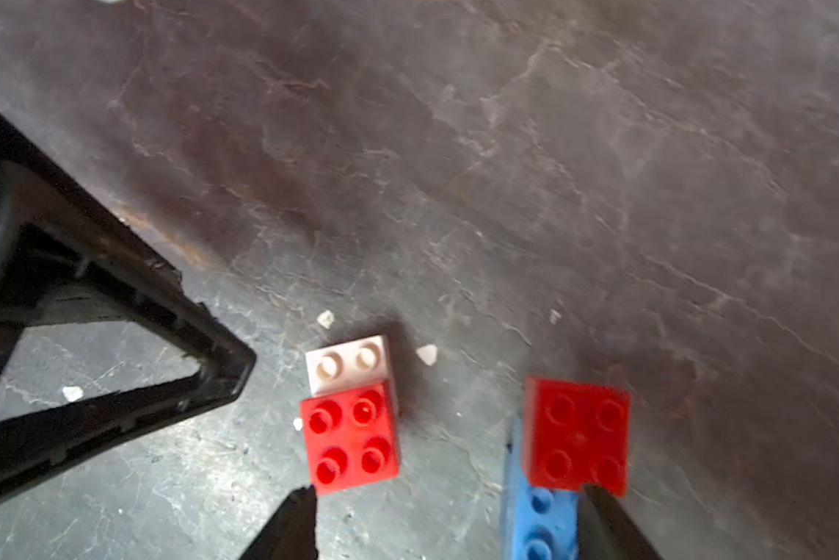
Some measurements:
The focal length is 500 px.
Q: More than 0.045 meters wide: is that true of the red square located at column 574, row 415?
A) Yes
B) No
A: B
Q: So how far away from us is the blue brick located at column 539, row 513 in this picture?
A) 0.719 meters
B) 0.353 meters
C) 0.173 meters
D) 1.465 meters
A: C
